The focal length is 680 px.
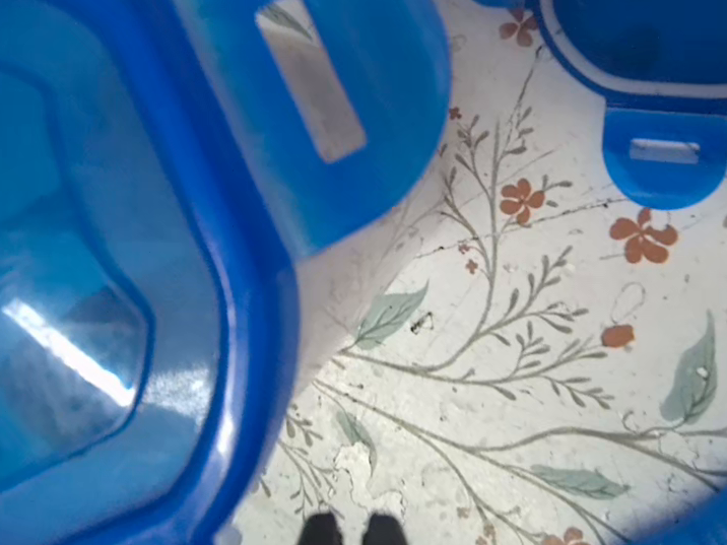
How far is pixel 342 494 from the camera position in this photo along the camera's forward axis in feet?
0.822

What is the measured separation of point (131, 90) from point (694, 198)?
165 millimetres

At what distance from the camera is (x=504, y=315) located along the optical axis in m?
0.220

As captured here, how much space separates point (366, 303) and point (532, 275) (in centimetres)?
5.5

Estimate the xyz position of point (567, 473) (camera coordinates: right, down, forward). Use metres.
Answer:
(0.064, 0.057, 0.225)

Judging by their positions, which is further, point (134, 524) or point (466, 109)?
point (466, 109)

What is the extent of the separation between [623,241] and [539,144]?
0.036m

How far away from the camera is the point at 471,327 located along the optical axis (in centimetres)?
22.4

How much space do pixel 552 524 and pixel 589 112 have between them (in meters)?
0.122

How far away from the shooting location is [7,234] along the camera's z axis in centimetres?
8.6

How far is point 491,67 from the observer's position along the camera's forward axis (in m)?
0.204

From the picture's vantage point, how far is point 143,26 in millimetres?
75

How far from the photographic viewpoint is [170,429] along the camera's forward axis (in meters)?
0.085

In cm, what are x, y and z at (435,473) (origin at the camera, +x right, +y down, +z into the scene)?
(2.4, 6.0, 23.8)

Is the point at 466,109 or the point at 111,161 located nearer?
the point at 111,161

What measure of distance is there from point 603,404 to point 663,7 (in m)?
0.111

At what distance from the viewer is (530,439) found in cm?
22.6

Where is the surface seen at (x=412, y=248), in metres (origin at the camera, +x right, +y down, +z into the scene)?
(0.016, -0.009, 0.224)

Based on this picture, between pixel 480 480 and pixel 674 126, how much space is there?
120 mm

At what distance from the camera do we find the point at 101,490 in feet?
0.296
